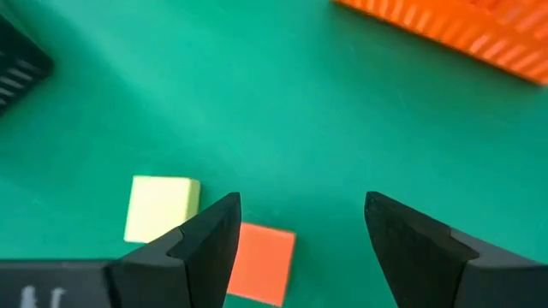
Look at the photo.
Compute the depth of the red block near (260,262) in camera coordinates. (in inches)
Roughly 4.9 in
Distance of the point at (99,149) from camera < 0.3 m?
Yes
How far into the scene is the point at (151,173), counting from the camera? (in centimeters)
Roughly 14.7 cm
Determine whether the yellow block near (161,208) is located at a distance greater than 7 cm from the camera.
Yes
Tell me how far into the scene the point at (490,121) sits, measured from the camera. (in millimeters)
Roughly 133 mm
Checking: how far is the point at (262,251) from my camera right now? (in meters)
Roughly 0.125 m
